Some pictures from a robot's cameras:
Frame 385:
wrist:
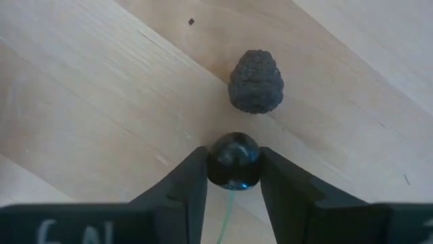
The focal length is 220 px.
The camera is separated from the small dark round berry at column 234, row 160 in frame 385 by 94 millimeters.
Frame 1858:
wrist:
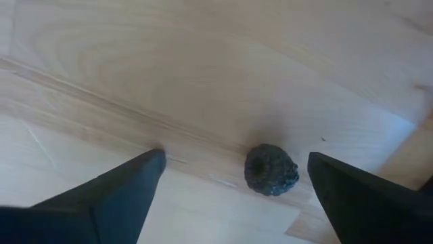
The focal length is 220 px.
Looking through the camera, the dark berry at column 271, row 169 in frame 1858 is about 102 millimeters away.
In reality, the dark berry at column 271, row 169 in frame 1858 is 26 millimeters wide.
